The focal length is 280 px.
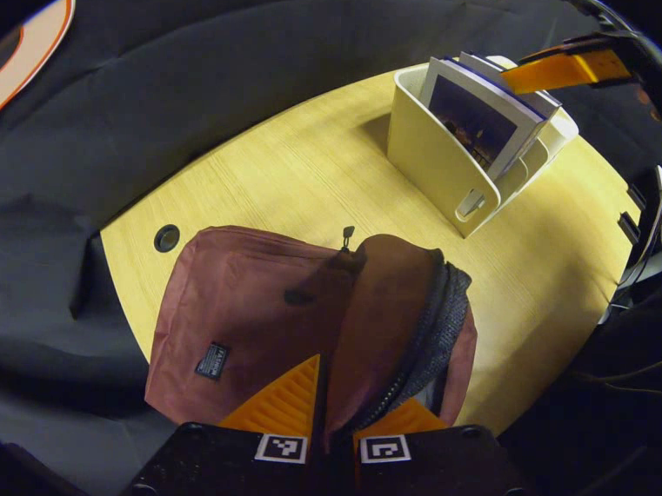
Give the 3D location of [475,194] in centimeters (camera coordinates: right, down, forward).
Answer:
(19.5, -8.3, 33.5)

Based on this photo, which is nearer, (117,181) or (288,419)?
(288,419)

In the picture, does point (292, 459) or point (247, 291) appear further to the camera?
point (247, 291)

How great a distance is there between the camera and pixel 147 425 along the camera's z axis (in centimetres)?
35.0

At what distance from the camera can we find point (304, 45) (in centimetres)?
32.9

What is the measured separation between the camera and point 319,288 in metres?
0.33

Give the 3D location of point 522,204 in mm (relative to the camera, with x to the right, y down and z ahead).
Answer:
(370, -97, 442)

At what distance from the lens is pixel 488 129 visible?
0.27m

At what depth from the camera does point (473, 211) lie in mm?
363

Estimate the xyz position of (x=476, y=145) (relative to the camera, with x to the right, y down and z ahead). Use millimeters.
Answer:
(192, -154, 309)

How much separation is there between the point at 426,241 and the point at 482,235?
0.10 m

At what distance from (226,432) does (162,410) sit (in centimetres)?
27.9

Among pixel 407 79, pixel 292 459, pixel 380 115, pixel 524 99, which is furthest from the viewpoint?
pixel 380 115

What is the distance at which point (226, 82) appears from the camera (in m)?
0.32

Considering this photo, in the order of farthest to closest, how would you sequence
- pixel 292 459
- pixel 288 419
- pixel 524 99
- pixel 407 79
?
pixel 407 79 > pixel 524 99 > pixel 288 419 > pixel 292 459

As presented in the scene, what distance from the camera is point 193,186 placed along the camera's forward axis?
0.47 m

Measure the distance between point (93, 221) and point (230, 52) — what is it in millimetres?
414

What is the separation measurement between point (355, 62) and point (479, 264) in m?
0.49

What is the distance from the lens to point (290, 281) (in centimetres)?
33.0

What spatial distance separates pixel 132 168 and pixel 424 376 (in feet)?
1.61

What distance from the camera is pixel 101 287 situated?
0.41 metres

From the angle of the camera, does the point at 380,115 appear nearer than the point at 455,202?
No

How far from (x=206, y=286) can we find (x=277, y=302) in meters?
0.09
